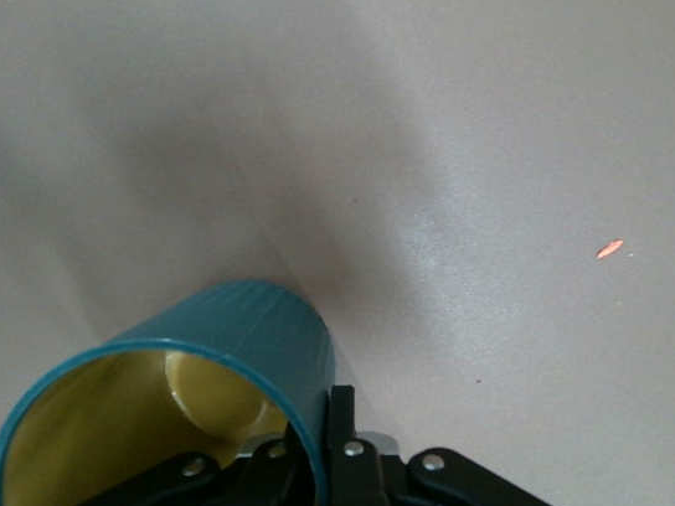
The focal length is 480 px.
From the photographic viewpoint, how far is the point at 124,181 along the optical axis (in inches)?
7.68

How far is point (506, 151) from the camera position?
0.19m

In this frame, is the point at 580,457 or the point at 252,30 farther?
the point at 580,457

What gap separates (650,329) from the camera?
0.20 metres

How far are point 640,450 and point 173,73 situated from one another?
0.822 ft

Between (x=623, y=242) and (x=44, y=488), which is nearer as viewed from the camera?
(x=44, y=488)

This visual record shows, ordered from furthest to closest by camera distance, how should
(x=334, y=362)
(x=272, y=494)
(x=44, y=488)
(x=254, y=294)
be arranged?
(x=334, y=362), (x=254, y=294), (x=44, y=488), (x=272, y=494)

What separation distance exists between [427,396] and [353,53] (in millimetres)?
143

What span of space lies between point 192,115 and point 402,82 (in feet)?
0.27

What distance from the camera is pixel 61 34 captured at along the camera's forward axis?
18.7cm

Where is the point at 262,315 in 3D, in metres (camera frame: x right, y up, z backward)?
(-0.024, -0.020, -0.159)

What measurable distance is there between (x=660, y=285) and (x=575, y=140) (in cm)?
7.1

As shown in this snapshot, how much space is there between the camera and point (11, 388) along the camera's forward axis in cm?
21.1

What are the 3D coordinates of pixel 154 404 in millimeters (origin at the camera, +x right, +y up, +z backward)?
(-72, -60, -193)

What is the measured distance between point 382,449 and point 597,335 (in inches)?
4.00

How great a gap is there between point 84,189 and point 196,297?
0.219 ft

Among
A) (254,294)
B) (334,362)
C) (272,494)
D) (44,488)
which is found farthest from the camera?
(334,362)

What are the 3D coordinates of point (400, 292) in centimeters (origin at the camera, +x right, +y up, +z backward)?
(2.6, -1.6, -19.7)

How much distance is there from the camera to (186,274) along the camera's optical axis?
200 millimetres

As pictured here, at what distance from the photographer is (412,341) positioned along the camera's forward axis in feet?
0.66

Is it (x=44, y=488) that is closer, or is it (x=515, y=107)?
(x=44, y=488)

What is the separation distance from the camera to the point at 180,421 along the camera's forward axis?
0.20 metres

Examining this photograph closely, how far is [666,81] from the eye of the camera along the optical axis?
0.18m
